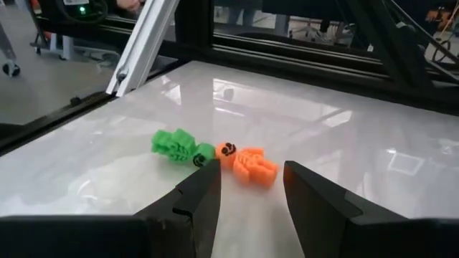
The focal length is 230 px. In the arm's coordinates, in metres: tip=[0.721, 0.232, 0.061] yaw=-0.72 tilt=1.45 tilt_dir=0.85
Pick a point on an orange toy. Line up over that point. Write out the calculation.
Orange toy: pixel (247, 162)
Where the gripper would land: (249, 194)
Offset right in the picture: about -0.002 m
Offset up in the picture: about 0.009 m
Picture right, in the arm's axes = (cos(yaw), sin(yaw)) = (cos(-0.72), sin(-0.72)) = (0.752, -0.659)
Picture up, in the arm's axes = (-sin(yaw), cos(yaw)) = (0.659, 0.752)
Move = offset right * picture right + offset up * picture up = -0.002 * (0.752, -0.659) + 0.009 * (0.659, 0.752) = (0.004, 0.008) m
New position = tip + move = (0.721, 0.232) + (0.004, 0.008) = (0.725, 0.240) m
Distance to move = sqrt(0.004^2 + 0.008^2) = 0.009 m
Lined up before moving (within 0.02 m)? 0.009 < 0.02, so yes
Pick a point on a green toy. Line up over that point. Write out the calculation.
Green toy: pixel (176, 145)
Where the gripper would land: (249, 194)
Offset right in the picture: about -0.039 m
Offset up in the picture: about 0.017 m
Picture right, in the arm's axes = (cos(yaw), sin(yaw)) = (cos(-0.72), sin(-0.72)) = (0.752, -0.659)
Picture up, in the arm's axes = (-sin(yaw), cos(yaw)) = (0.659, 0.752)
Move = offset right * picture right + offset up * picture up = -0.039 * (0.752, -0.659) + 0.017 * (0.659, 0.752) = (-0.018, 0.038) m
New position = tip + move = (0.721, 0.232) + (-0.018, 0.038) = (0.703, 0.270) m
Distance to move = sqrt((-0.018)^2 + 0.038^2) = 0.042 m
Lined up before moving (within 0.02 m)? 0.042 >= 0.02, so no
